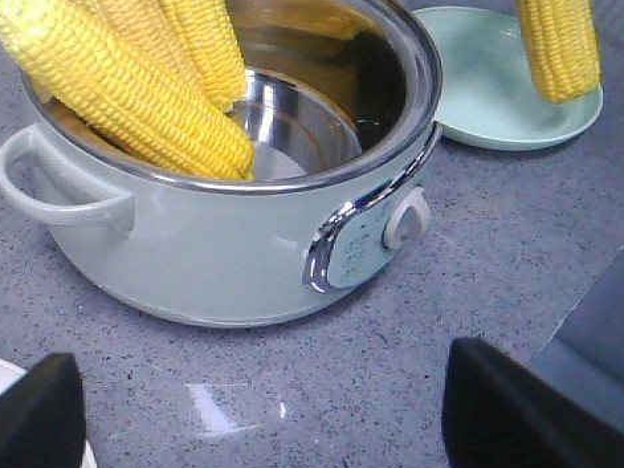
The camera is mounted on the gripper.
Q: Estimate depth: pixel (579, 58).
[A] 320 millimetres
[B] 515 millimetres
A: B
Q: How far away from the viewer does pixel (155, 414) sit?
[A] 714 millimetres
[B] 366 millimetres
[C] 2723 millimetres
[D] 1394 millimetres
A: B
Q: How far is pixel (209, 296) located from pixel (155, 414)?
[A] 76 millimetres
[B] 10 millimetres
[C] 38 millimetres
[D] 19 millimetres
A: A
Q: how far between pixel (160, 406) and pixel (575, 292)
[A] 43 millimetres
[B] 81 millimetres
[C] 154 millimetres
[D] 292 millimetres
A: D
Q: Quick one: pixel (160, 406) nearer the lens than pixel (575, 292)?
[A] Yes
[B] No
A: A
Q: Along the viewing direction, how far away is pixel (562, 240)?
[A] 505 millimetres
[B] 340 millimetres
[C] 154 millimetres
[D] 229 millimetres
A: A
